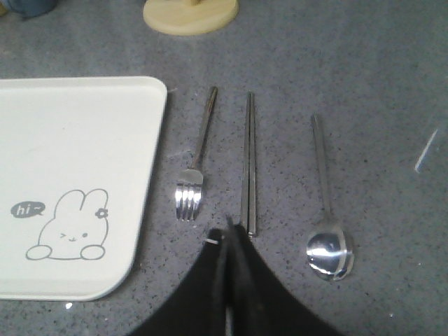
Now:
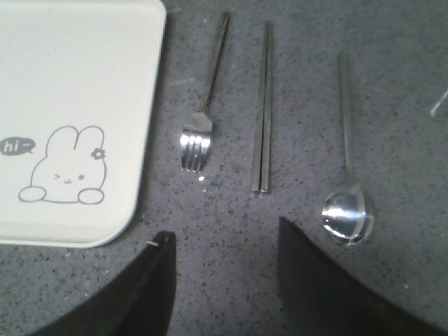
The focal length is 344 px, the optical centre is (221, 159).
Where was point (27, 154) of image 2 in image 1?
[37, 216]
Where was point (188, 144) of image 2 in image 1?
[182, 196]
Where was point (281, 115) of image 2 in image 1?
[265, 167]
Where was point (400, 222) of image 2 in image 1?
[379, 256]
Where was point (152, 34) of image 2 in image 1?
[150, 108]
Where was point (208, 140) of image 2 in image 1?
[199, 191]
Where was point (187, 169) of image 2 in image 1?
[181, 218]
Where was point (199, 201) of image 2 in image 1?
[192, 247]
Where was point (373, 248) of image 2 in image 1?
[357, 281]
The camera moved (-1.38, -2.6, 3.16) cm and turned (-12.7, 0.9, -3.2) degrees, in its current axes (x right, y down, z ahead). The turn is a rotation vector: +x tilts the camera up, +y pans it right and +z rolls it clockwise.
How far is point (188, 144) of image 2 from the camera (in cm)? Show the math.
Match in image 1: (182, 196)
Lens distortion: small
Corrected for the turn = (182, 196) rotated by (12.7, -0.9, 3.2) degrees = (177, 117)
Disparity in y = 117 − 144 = -27 px
Pixels from centre = 117 − 159 = -42 px
Depth = (focal length × move down − pixels from centre × move ahead) ÷ disparity = (344 × (-2.6) − (-42) × 3.16) ÷ (-27) = (-894.4 − (-132.72)) ÷ (-27) = -761.68 ÷ (-27) = 28.2 cm
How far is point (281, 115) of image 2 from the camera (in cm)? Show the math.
Match in image 1: (265, 167)
Lens distortion: small
Corrected for the turn = (265, 167) rotated by (12.7, -0.9, 3.2) degrees = (262, 92)
Disparity in y = 92 − 115 = -23 px
Pixels from centre = 92 − 159 = -67 px
Depth = (focal length × move down − pixels from centre × move ahead) ÷ disparity = (344 × (-2.6) − (-67) × 3.16) ÷ (-23) = (-894.4 − (-211.72)) ÷ (-23) = -682.68 ÷ (-23) = 29.7 cm
